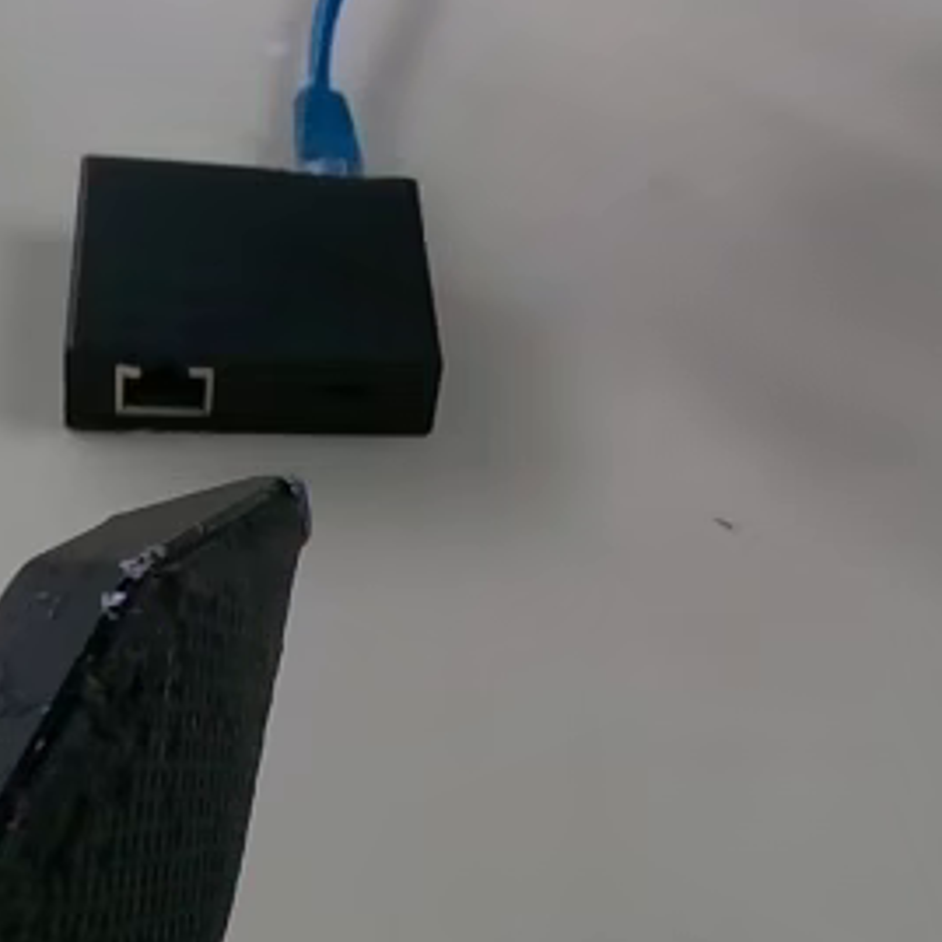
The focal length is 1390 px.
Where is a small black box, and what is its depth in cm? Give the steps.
Location: (246, 302)
Opposite edges: (72, 293), (433, 300)
Span in pixels = sqrt((433 - 72)^2 + (300 - 293)^2) = 361 px
Real span: about 5.3 cm
Depth = focal length * real span / span in pixels = 1390 * 5.3 / 361 = 20.4 cm
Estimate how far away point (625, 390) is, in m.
0.24
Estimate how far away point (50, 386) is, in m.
0.21
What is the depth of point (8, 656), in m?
0.07
